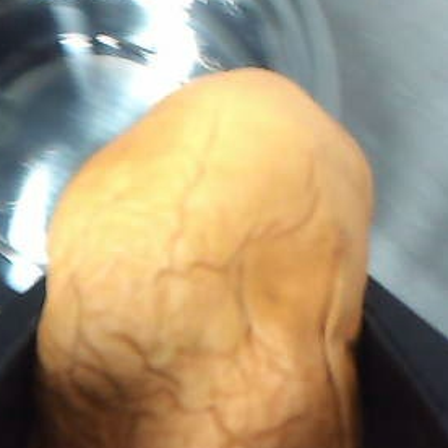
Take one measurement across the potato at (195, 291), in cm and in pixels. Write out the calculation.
Physical size ≈ 4.1 cm
Edges: (47, 284), (363, 300)
Apparent size = sqrt((363 - 47)^2 + (300 - 284)^2) = 316 px
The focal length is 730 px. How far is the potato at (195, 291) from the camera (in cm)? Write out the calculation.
Depth = focal length * physical size / apparent size = 730 * 4.1 / 316 = 9.5 cm
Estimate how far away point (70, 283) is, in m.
0.09
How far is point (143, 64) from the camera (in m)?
0.41
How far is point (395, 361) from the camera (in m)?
0.09
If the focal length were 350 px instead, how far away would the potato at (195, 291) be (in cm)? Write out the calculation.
Depth = focal length * physical size / apparent size = 350 * 4.1 / 316 = 4.5 cm
